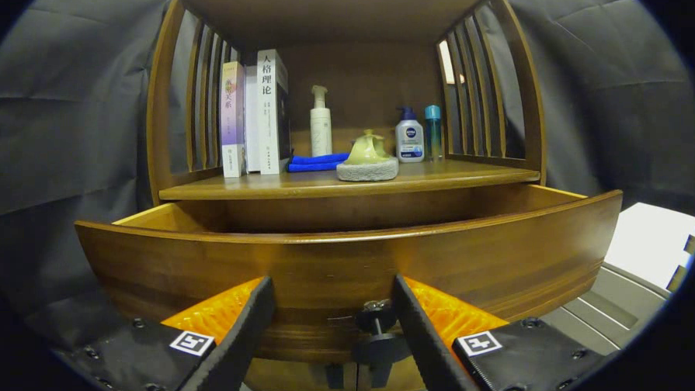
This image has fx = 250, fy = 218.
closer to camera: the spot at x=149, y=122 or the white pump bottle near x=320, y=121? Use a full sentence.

In the comparison between the spot at x=149, y=122 and the white pump bottle near x=320, y=121, the closer to the camera is the spot at x=149, y=122.

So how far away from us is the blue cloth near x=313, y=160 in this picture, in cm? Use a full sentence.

The z-distance from the camera to the blue cloth near x=313, y=160 is 45.7 centimetres.

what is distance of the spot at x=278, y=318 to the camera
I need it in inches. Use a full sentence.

In camera coordinates, the spot at x=278, y=318 has a depth of 5.6 inches.

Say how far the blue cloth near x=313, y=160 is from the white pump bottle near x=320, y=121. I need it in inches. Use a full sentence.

The segment joining the blue cloth near x=313, y=160 and the white pump bottle near x=320, y=121 has a length of 4.4 inches.

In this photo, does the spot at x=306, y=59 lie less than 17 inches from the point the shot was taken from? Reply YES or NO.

NO.

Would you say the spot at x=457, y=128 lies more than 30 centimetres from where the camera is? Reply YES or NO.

YES.

